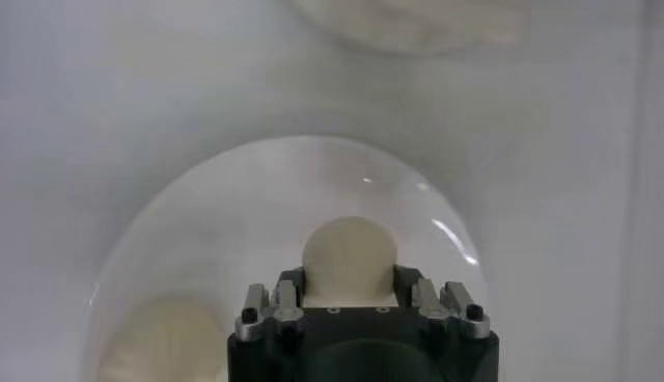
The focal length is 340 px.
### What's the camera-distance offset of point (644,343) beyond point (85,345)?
11.9 cm.

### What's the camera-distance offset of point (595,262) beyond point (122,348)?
11.2 cm.

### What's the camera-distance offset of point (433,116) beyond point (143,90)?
5.4 cm.

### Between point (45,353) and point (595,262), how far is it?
48.2 cm.

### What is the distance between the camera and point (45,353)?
23.4 cm.

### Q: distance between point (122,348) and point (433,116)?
29.8 cm.

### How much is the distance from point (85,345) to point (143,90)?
18.6 cm.

